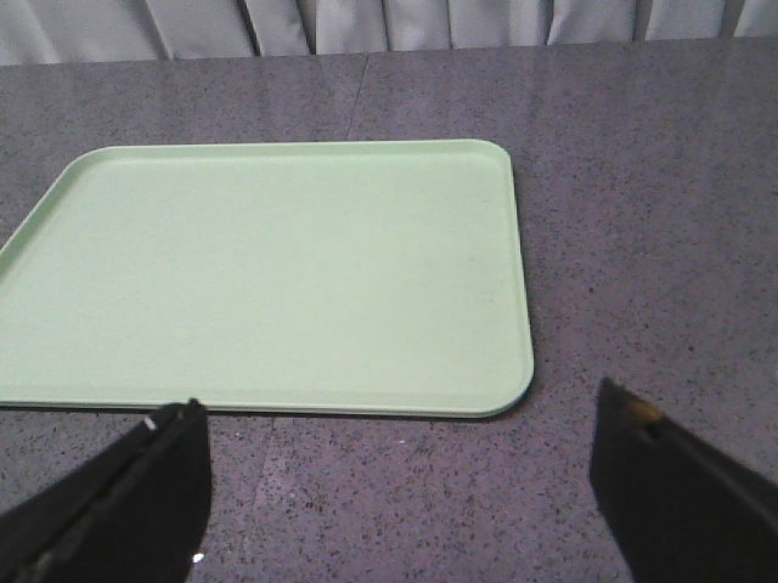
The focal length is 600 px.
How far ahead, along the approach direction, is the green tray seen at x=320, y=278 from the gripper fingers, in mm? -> Still 287 millimeters.
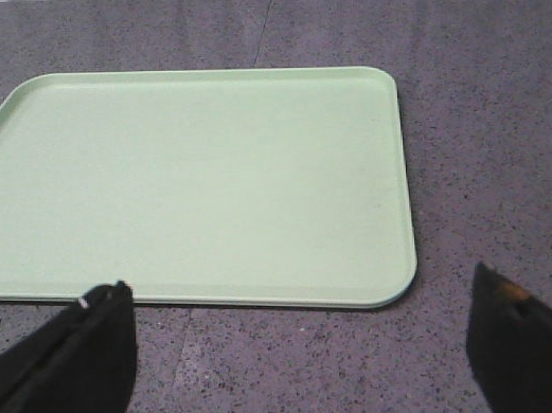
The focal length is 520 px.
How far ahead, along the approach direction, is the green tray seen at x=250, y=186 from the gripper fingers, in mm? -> Still 285 millimeters.
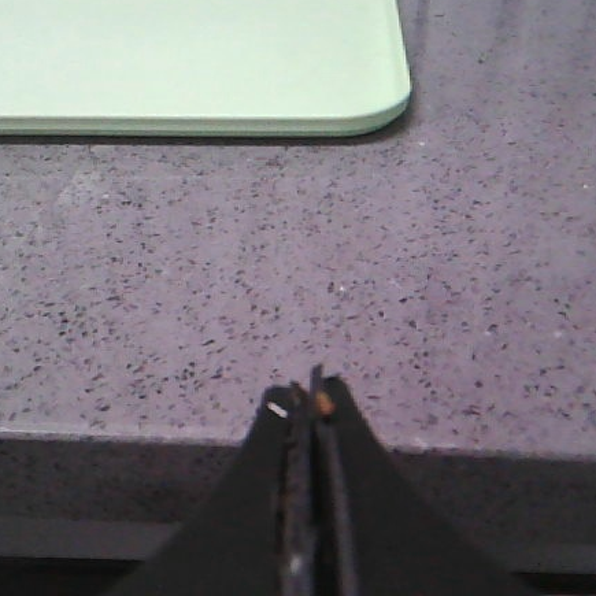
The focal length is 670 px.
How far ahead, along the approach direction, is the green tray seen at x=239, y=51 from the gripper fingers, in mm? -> Still 310 millimeters.
